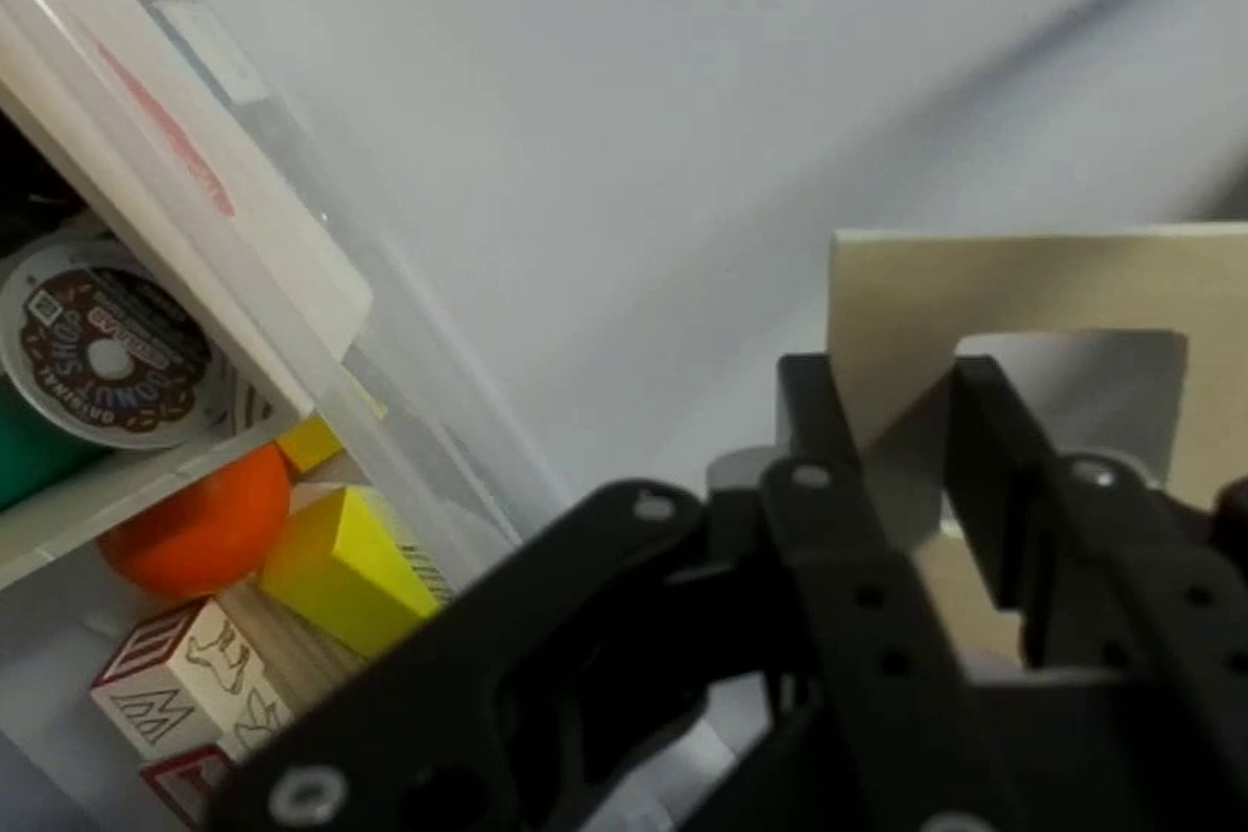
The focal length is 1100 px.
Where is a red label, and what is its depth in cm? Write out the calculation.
Location: (134, 87)
Edges: (108, 48), (234, 214)
Span in the image = √((234 − 108)² + (214 − 48)²) = 208 px
Actual span ≈ 4.2 cm
Distance = focal length × actual span / span in the image = 1100 × 4.2 / 208 = 22.2 cm
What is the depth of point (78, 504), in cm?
25.4
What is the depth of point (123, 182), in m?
0.206
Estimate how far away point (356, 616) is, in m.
0.331
